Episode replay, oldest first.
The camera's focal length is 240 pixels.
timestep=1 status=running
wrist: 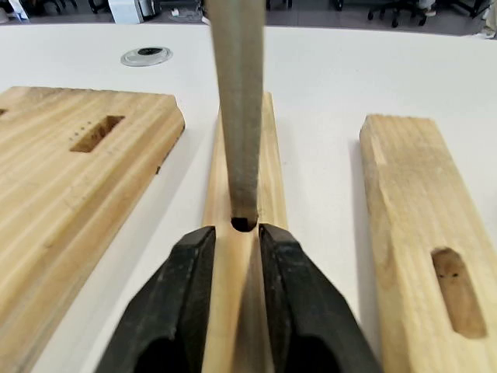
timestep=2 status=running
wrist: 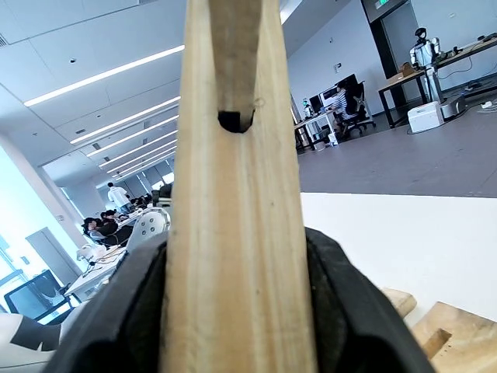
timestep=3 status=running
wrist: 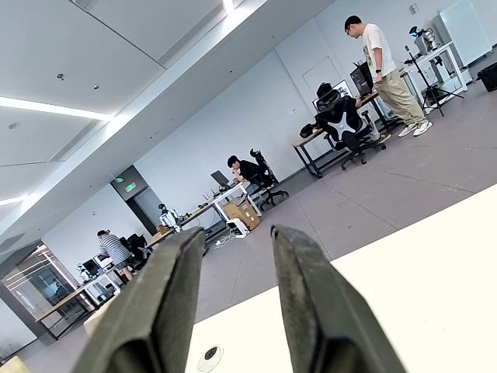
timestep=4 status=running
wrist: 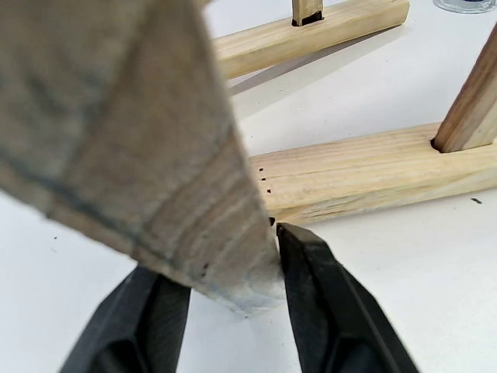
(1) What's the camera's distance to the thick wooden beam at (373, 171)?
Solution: 121 mm.
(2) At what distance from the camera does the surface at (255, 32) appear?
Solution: 231 mm.
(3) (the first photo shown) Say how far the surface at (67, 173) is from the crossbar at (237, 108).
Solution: 102 mm.
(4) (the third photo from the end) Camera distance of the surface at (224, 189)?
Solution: 73 mm.
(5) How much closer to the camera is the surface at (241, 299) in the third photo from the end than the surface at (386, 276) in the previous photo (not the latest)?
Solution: 279 mm.
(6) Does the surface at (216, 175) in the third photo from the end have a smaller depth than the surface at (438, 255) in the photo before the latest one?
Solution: Yep.
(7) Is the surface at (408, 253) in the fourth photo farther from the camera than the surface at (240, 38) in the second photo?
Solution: Yep.
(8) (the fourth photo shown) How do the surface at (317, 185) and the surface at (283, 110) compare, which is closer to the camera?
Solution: The surface at (317, 185).
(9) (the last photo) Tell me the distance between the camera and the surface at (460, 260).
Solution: 119 mm.
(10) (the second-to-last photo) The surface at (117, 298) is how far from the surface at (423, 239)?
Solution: 430 mm.
